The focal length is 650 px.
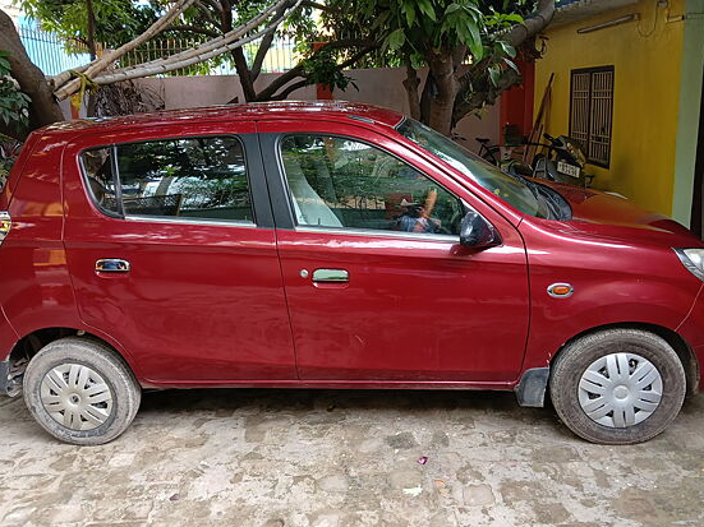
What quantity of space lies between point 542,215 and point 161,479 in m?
2.35

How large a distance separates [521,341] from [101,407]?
2.26 m

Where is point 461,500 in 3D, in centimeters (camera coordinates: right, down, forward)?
(50, 108, 296)

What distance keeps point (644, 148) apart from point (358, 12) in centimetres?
308

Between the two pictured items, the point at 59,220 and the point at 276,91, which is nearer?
the point at 59,220

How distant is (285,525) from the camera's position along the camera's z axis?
286 cm

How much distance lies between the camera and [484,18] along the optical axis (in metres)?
5.51

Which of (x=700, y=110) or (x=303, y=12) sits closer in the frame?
(x=700, y=110)

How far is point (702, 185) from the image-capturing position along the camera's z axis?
612cm

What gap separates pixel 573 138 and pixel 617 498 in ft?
20.8

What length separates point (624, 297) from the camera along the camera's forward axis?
3.09 metres

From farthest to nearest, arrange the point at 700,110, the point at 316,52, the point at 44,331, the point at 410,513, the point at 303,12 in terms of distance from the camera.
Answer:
1. the point at 303,12
2. the point at 316,52
3. the point at 700,110
4. the point at 44,331
5. the point at 410,513

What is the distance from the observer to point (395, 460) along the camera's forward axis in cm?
329

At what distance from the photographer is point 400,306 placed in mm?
3198

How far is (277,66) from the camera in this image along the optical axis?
12.6 meters

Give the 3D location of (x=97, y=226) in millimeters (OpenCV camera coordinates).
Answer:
(-1297, -189, 3288)

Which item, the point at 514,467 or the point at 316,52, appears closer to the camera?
the point at 514,467

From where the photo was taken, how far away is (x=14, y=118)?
4.76 m

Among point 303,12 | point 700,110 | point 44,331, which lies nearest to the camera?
point 44,331

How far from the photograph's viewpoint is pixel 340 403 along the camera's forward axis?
3.87 metres

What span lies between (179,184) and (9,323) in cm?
118

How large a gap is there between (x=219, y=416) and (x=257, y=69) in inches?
288

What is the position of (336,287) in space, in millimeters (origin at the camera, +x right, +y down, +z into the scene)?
(-76, 120, 3201)
